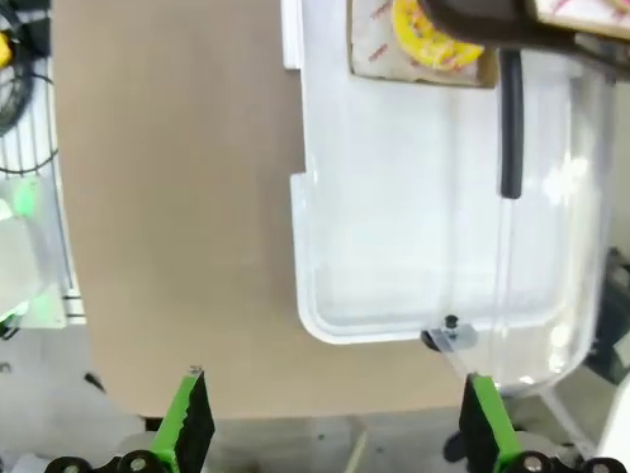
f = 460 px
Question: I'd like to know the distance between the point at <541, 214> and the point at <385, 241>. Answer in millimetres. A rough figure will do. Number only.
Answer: 179

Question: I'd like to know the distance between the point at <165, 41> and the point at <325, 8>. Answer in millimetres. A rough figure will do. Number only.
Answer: 160

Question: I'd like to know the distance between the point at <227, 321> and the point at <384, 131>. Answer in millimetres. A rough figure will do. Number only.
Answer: 263

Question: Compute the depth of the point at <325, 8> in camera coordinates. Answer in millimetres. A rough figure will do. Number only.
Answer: 402

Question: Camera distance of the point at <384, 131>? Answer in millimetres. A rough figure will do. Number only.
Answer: 438

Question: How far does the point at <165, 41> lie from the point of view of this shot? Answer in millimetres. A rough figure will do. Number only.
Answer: 416

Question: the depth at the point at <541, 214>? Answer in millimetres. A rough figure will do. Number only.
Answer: 463

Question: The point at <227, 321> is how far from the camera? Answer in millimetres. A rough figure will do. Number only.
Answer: 498

